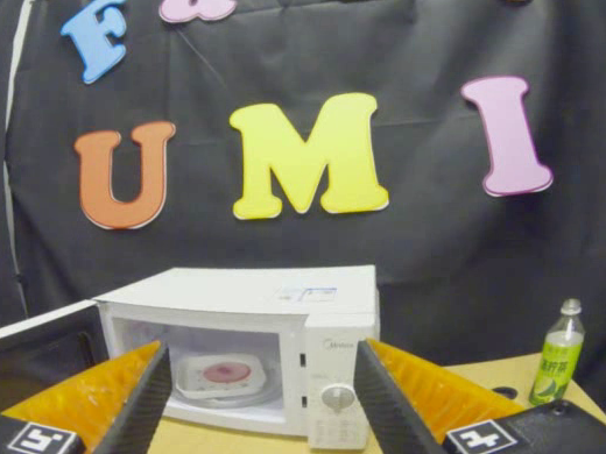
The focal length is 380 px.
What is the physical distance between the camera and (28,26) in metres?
0.728

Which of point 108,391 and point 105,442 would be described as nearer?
point 105,442

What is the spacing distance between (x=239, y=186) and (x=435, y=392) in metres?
0.638

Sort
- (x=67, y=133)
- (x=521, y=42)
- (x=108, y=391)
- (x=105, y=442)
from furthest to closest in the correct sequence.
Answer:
(x=67, y=133)
(x=521, y=42)
(x=108, y=391)
(x=105, y=442)

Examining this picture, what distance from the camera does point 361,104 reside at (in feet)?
2.120

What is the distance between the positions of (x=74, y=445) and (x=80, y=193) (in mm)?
862

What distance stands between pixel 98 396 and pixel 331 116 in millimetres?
646

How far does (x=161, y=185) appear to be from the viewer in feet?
2.433

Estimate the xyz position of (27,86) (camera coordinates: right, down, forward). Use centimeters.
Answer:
(-77.0, -44.8, 77.2)

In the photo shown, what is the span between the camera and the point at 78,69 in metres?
0.766

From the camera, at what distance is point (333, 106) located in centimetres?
65.7

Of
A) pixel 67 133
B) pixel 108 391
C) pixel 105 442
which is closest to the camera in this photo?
pixel 105 442

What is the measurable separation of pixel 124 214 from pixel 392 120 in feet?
1.972

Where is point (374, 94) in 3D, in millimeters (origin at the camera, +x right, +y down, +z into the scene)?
(139, -272, 642)

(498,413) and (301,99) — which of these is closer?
(498,413)

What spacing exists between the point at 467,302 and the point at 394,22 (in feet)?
2.020

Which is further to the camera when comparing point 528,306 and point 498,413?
point 528,306

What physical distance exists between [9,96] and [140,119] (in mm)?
487

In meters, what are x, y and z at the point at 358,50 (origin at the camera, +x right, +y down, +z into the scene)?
(0.119, -0.382, 0.645)

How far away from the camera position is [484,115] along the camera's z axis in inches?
23.38

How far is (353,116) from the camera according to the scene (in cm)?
64.9

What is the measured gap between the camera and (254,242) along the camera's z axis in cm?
69.9

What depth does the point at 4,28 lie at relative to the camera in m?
0.684
